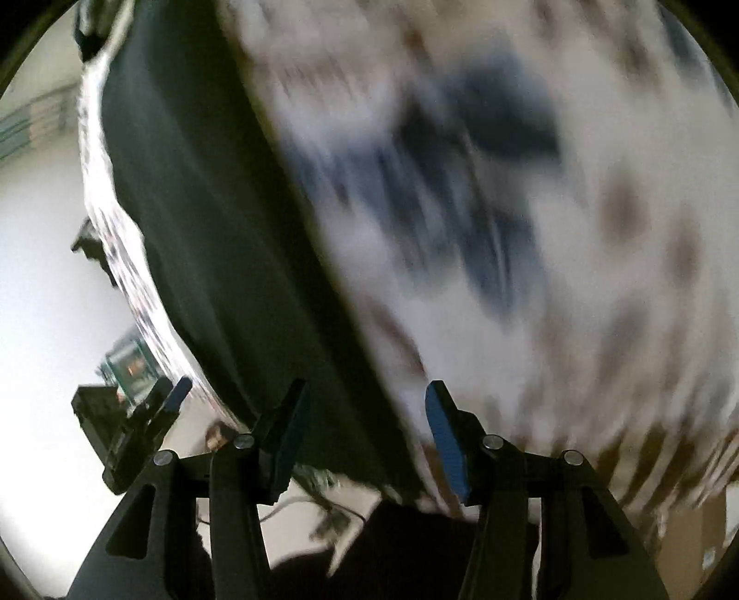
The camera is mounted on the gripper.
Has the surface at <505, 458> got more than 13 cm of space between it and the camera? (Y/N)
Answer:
N.
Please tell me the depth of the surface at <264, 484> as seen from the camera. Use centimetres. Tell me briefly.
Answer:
From the lens, the surface at <264, 484> is about 6.5 cm away.
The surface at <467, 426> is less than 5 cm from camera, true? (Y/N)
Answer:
N.
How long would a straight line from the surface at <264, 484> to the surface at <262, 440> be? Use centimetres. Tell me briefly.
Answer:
Taking depth into account, the surface at <264, 484> and the surface at <262, 440> are 1.8 cm apart.
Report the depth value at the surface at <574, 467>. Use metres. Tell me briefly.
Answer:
The distance between the lens and the surface at <574, 467> is 0.061 m.
